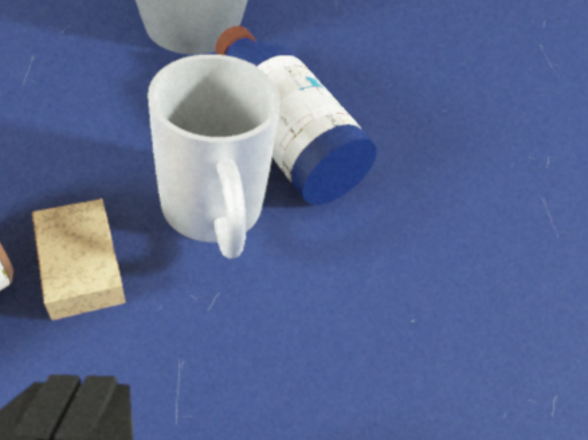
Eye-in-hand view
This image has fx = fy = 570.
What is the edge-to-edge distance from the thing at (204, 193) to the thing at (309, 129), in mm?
11 millimetres

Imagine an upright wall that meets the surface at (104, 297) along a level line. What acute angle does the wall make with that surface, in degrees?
0 degrees

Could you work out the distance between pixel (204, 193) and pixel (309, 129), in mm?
82 millimetres

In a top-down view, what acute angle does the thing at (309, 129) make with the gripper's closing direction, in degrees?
59 degrees

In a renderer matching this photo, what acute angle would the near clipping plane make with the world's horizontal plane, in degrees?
39 degrees

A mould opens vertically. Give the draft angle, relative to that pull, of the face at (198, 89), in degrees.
1 degree

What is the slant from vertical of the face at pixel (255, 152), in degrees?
1 degree

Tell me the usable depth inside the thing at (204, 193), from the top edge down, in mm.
82 millimetres

